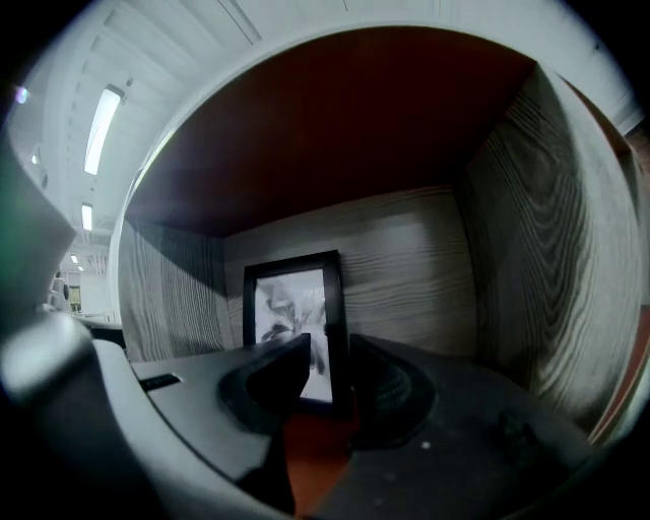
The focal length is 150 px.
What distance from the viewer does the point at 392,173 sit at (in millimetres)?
111

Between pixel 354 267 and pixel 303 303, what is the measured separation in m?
0.06

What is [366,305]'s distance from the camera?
14.1cm

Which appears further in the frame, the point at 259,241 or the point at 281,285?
the point at 259,241

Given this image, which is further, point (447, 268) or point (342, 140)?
point (447, 268)

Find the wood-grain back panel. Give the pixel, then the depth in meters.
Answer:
(406,274), 0.134 meters

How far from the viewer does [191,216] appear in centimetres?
12.0

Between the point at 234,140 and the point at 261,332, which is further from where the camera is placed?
the point at 261,332

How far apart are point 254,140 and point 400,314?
17.0 cm

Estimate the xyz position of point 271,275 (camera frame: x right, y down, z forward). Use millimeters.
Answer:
(-59, 17, 156)

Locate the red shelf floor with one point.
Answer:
[316,437]

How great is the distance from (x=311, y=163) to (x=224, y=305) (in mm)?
205

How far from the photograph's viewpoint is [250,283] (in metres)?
0.16

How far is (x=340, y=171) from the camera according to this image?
104 millimetres

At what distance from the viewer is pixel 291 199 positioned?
13.5 centimetres

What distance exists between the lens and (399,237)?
0.14 meters

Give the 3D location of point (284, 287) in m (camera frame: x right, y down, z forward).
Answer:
(-0.043, 0.028, 0.148)

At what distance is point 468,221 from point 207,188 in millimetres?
224

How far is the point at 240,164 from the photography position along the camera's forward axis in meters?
0.08
